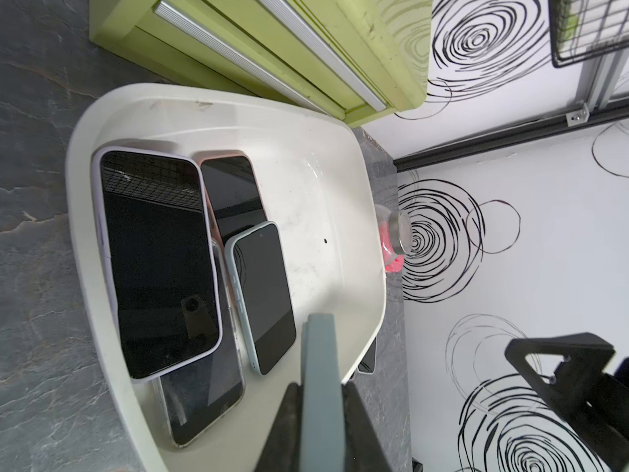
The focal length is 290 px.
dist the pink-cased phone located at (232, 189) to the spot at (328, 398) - 25.0 cm
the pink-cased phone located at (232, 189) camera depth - 29.6 cm
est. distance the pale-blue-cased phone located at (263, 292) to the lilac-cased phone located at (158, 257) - 11.6 cm
